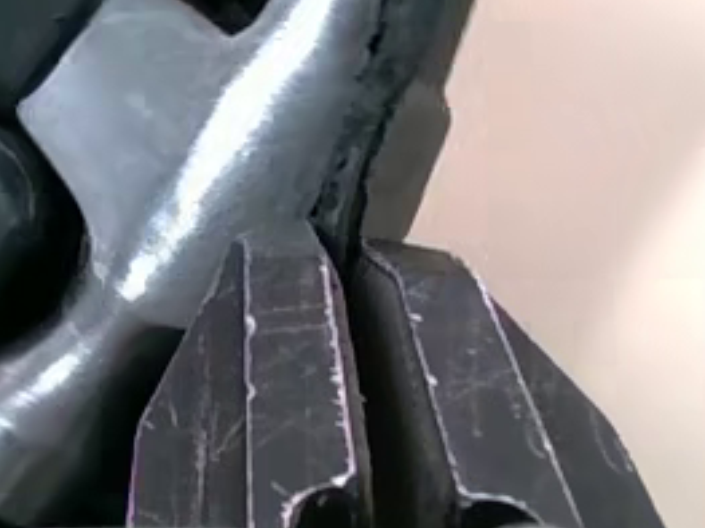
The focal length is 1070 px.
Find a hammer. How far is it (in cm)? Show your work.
Position in the image: (186, 135)
Endpoints: (91, 19), (328, 166)
Size in pixels = sqrt((328 - 91)^2 + (166 - 19)^2) = 279 px
Physical size ≈ 2.4 cm
Distance from the camera = focal length * physical size / size in pixels = 1070 * 2.4 / 279 = 9.2 cm
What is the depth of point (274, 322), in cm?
7.0
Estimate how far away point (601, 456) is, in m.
0.06
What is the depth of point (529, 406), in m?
0.06
